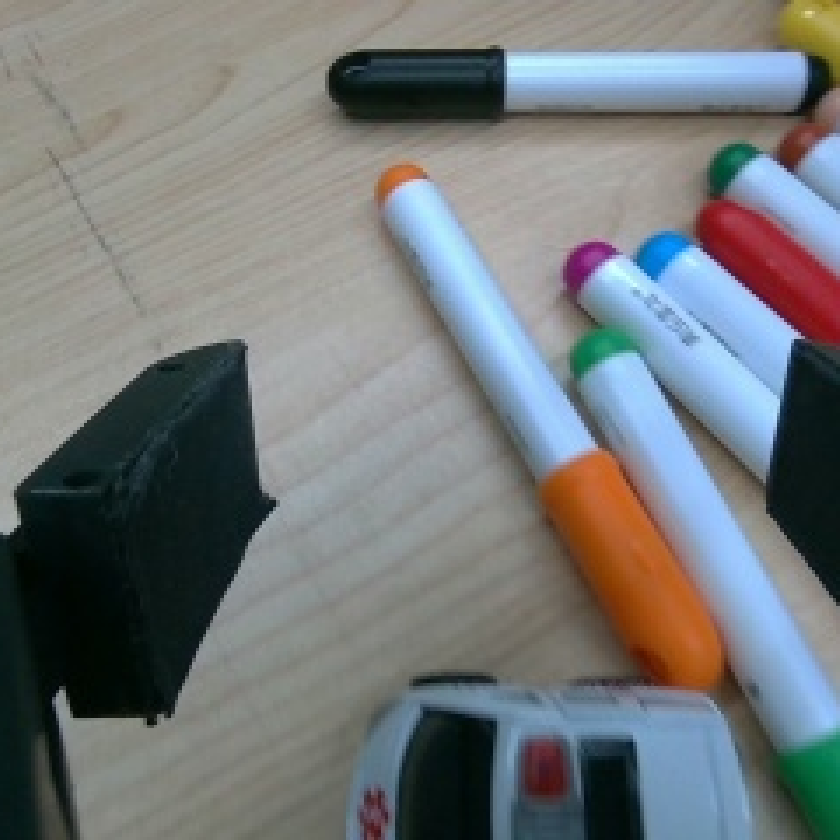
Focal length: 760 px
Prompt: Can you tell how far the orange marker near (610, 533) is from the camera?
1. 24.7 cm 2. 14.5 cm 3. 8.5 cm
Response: 2.

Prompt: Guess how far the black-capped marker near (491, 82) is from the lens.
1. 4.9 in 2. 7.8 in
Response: 2.

